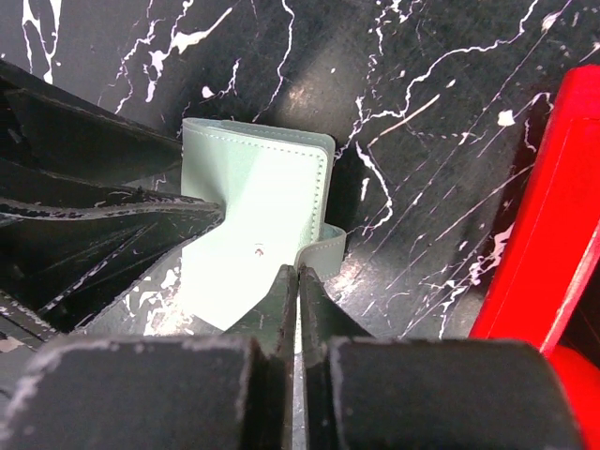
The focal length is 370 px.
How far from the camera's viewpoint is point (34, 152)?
0.475 ft

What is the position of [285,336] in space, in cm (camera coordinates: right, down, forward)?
(-0.4, 2.4, 8.2)

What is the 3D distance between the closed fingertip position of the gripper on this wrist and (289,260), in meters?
0.016

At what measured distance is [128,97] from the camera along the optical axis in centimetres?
19.4

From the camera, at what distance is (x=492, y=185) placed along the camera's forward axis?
157 millimetres

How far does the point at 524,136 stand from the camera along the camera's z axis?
14.9cm

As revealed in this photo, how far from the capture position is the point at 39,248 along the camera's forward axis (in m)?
0.121

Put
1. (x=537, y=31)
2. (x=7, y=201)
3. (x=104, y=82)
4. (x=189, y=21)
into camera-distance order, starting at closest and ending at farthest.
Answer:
1. (x=7, y=201)
2. (x=537, y=31)
3. (x=189, y=21)
4. (x=104, y=82)

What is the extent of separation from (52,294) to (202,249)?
0.221 feet

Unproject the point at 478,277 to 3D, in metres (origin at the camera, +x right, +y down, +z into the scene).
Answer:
(0.081, 0.022, 0.170)

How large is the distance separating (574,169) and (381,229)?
81 mm

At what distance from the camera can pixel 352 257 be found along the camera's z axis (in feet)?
0.606

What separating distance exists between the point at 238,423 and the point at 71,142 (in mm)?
155

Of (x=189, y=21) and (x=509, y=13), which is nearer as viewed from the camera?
(x=509, y=13)

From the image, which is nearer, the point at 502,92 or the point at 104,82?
the point at 502,92

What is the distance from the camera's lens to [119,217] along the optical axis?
0.131 meters

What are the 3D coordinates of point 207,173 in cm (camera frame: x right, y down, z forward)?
(-4.5, -2.6, 17.0)

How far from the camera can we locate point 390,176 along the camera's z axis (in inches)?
6.62

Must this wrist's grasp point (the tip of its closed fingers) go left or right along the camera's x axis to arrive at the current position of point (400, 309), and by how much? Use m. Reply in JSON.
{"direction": "right", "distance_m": 0.051}

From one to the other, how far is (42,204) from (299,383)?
166 millimetres

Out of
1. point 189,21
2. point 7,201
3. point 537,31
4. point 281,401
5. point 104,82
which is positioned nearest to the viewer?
point 281,401

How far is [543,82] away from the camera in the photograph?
0.142 meters

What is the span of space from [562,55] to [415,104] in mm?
55

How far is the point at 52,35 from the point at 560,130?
0.243 m

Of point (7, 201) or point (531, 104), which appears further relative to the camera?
point (531, 104)

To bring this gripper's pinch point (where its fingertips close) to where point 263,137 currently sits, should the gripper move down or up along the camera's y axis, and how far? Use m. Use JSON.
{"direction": "up", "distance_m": 0.057}

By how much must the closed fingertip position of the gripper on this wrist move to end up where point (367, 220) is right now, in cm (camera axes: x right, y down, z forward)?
(3.3, -2.3, 2.8)
